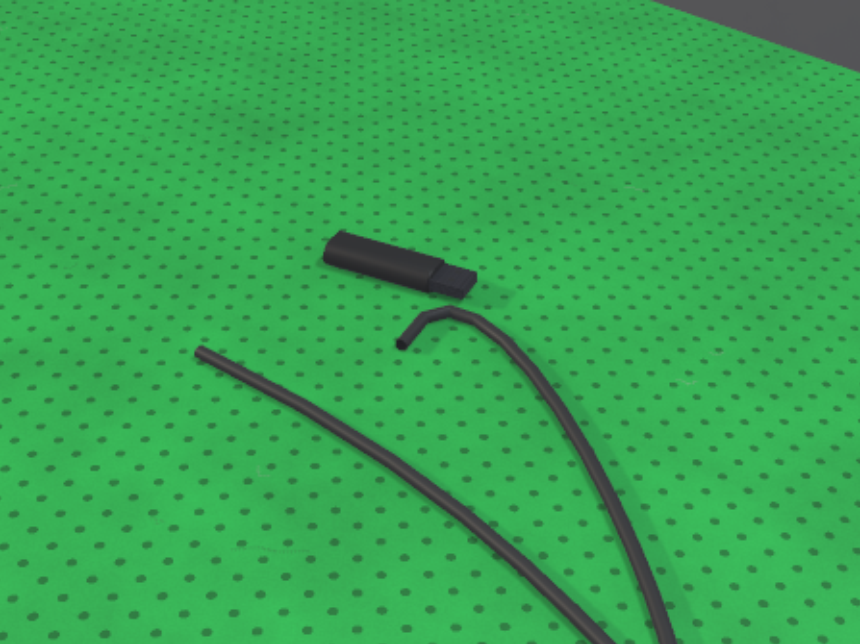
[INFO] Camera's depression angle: 35 deg
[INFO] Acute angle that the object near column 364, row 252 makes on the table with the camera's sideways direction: 25 deg
